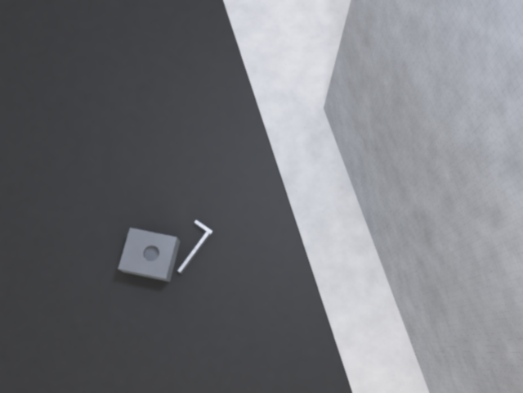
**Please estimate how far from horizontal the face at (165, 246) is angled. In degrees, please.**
0

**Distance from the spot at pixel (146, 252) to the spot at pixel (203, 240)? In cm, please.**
7.4

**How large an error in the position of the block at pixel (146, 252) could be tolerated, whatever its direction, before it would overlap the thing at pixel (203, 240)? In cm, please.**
0.6

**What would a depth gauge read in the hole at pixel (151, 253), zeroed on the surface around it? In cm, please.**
0.8

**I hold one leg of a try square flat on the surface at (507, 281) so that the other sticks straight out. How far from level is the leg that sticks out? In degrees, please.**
0

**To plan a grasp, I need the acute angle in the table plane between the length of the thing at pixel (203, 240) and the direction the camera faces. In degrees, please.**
35

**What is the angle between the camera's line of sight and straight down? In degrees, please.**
17

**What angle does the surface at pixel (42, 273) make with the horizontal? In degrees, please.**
0

